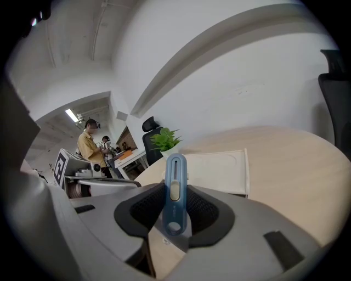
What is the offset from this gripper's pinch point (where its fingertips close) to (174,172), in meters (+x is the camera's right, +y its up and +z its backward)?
(0.007, 0.010, -0.001)

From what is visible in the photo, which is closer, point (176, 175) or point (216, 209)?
point (216, 209)

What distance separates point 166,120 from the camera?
107.1 cm

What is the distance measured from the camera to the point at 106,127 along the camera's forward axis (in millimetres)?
4169

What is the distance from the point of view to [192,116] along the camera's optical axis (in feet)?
2.64

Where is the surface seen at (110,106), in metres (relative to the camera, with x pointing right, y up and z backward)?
(-2.410, 1.283, -2.497)

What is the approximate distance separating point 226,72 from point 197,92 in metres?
0.29

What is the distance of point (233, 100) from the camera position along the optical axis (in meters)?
0.52

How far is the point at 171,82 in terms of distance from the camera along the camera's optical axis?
78.4 cm

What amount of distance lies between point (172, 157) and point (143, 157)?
6.539 ft

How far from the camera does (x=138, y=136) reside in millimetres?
1562

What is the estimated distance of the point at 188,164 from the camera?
0.28 m

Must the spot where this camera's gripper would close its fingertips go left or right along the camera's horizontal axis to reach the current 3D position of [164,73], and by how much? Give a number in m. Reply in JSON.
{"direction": "left", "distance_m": 0.101}

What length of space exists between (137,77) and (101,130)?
508.8 cm

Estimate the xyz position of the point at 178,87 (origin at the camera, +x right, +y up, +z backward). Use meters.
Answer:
(0.037, 0.545, -0.764)

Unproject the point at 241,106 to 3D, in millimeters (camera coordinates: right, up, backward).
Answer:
(495, 257, -495)

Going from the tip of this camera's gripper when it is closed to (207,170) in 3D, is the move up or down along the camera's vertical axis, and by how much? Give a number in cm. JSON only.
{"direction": "down", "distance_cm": 2.8}

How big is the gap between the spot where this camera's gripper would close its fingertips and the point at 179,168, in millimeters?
20

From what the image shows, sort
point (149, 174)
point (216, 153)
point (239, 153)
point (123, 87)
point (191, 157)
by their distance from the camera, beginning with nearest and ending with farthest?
point (239, 153)
point (216, 153)
point (191, 157)
point (149, 174)
point (123, 87)

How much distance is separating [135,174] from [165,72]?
4.796ft

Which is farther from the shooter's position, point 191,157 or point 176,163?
point 191,157

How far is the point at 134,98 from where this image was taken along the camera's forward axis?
110.6 cm

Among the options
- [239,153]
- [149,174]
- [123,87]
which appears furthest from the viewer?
[123,87]

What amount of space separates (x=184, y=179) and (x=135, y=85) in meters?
1.32

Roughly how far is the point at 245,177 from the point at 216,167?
0.08 meters

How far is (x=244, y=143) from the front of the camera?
356mm

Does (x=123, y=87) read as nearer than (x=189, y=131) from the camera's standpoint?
No
